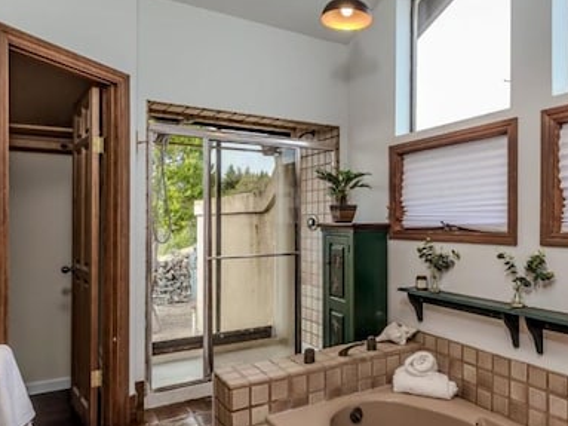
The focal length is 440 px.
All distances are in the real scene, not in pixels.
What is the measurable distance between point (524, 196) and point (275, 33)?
2.38 m

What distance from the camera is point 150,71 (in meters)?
3.21

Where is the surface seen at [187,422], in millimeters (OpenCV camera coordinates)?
(-627, 1398, 2984)

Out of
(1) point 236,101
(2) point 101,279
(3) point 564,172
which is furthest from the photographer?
(1) point 236,101

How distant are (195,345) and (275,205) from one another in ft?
4.37

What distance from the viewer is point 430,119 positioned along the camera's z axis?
3139 mm

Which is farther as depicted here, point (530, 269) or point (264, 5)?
point (264, 5)

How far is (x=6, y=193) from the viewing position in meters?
2.26

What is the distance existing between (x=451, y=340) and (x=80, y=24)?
2863 millimetres

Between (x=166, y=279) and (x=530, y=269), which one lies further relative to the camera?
(x=166, y=279)

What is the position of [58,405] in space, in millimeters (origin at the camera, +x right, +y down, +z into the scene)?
(-1622, 1415, 3395)

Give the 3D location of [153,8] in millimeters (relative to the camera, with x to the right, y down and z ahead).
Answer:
(-878, -1409, 3234)

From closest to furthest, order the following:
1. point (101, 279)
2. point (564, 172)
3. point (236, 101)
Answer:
point (564, 172), point (101, 279), point (236, 101)

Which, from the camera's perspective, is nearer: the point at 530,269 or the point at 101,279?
the point at 530,269

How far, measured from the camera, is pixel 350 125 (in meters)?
3.86

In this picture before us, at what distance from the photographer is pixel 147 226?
10.5 ft

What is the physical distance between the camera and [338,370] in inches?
102

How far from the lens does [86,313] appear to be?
301 cm

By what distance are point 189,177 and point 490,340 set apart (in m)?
2.43

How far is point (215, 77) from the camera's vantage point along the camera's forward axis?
3433 mm

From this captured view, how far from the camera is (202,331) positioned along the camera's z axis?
354 cm

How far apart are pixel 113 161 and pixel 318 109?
1.73m

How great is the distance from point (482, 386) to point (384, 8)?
2831mm
